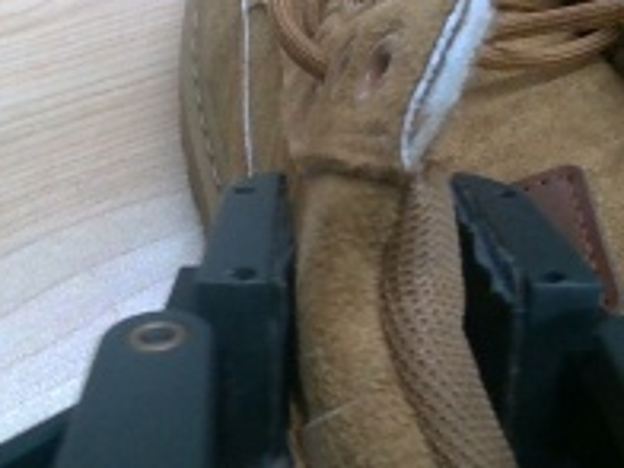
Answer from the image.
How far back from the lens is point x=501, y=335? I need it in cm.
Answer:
8.2 cm
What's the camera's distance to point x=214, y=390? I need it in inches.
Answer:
2.7 in
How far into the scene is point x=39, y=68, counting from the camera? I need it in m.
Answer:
0.234 m
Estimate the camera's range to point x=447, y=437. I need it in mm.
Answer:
71 mm
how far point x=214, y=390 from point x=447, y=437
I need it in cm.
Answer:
2.4 cm
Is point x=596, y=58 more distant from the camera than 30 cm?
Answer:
no
